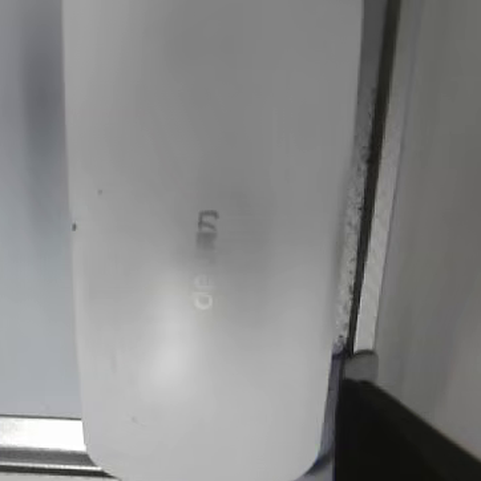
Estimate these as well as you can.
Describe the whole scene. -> A pale grey, round-cornered object fills the middle of the view, with worn lettering running sideways and a bright glare on its lower part. Grey surfaces lie on both sides, with a shiny strip at the lower left and a scuffed, speckled edge along the right. A dark shape sits in the lower right corner.
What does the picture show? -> A close-up of a smooth, pale grey object with rounded corners and faded lettering, next to metallic-looking edges.
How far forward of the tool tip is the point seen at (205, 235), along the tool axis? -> Approximately 5.6 centimeters
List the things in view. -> A pale round-cornered object with faded lettering, grey surfaces, shiny strips, a speckled edge and a dark shape.
